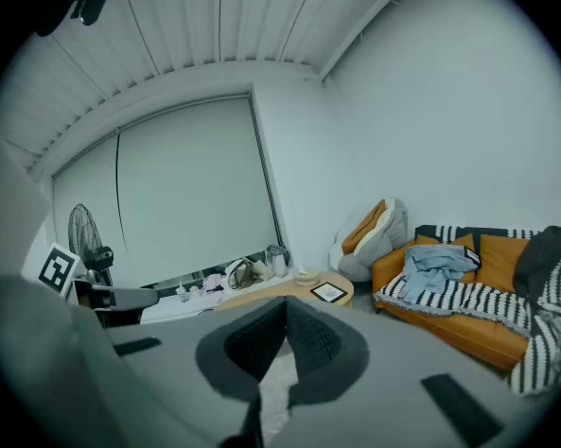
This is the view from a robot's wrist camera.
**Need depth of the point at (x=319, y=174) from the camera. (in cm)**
About 145.2 centimetres.

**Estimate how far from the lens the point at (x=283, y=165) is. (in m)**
About 1.341 metres.

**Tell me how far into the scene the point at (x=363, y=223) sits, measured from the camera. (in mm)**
About 1028 millimetres.

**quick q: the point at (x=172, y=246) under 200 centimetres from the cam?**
Yep.

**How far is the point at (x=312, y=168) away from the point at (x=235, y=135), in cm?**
About 93.8 centimetres.

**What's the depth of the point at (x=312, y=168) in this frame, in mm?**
About 1430 millimetres.

